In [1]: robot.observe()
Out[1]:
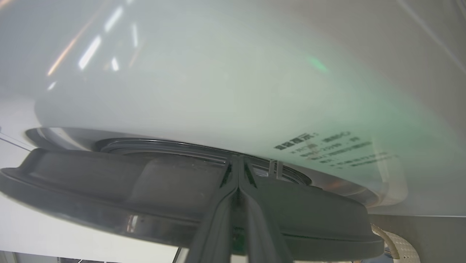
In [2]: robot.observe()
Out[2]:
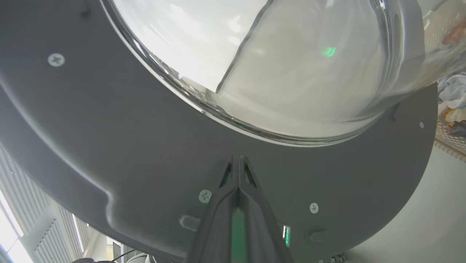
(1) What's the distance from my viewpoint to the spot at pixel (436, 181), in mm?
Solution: 356
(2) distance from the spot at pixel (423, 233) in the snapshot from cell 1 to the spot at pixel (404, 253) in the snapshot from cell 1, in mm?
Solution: 107
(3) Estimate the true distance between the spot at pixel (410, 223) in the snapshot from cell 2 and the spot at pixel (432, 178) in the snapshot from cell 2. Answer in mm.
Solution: 111
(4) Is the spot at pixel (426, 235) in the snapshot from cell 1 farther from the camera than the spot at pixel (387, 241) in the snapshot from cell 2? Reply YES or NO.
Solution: NO
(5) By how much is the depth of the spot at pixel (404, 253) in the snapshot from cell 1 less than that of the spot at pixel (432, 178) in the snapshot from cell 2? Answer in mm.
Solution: 52
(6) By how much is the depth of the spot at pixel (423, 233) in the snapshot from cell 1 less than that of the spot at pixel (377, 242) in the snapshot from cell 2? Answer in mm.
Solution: 73
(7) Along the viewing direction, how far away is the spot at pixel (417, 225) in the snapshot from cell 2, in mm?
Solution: 370
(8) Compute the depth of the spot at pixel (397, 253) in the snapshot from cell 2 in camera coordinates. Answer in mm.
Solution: 388
